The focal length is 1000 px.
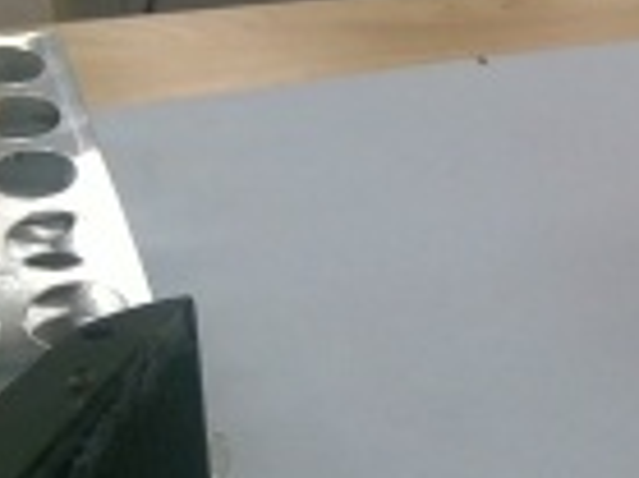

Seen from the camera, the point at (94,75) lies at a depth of 17.4 in.
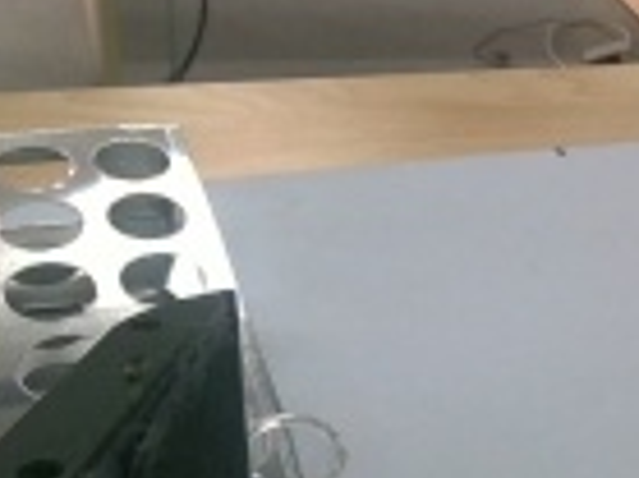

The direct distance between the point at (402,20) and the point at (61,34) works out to 25.1 in.
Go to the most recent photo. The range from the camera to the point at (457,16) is 82.2 in.
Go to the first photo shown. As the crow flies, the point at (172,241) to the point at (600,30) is 10.8 in.
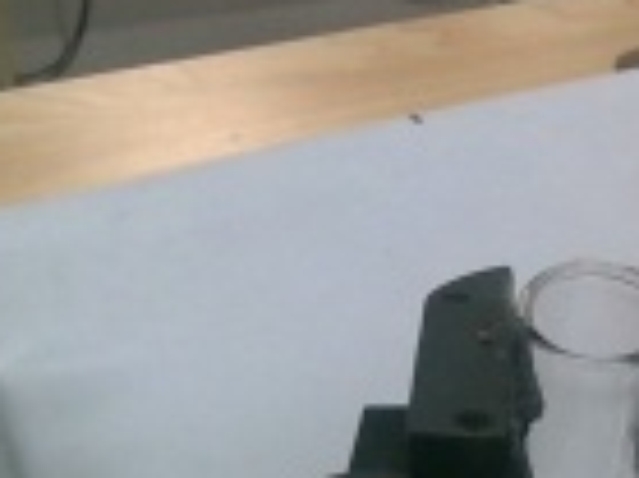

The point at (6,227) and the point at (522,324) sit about 11.2 in from each other.
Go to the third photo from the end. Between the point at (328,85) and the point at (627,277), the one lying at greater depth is the point at (328,85).
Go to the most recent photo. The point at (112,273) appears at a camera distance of 13.3 in.
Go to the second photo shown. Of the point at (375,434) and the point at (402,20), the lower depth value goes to the point at (375,434).
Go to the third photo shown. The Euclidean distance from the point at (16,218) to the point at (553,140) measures 7.9 in.
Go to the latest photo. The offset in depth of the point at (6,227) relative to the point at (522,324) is 10.1 in.
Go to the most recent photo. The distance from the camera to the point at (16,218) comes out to 14.1 in.
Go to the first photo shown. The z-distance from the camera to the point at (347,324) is 12.0 in.
